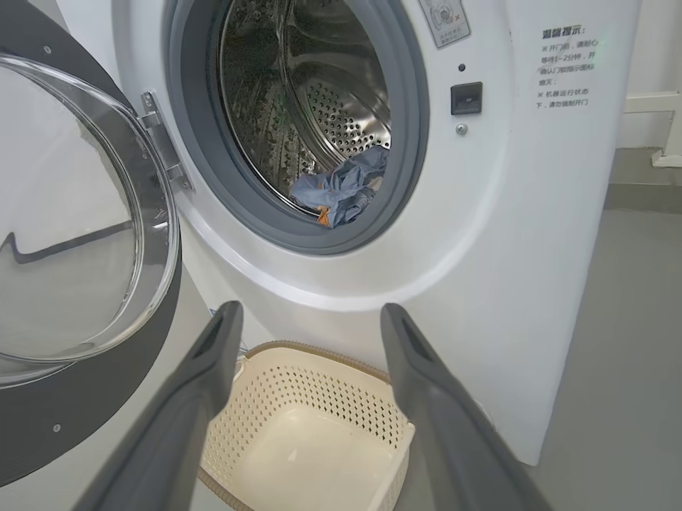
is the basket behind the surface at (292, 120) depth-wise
No.
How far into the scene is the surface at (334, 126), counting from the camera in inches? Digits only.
26.4
